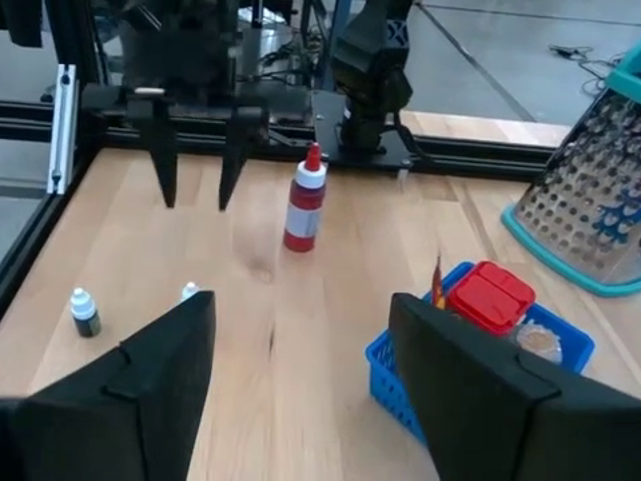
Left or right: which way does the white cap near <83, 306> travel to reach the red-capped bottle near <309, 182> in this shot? right
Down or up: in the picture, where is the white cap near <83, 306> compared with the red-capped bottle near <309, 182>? down
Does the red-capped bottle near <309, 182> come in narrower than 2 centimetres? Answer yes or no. No.
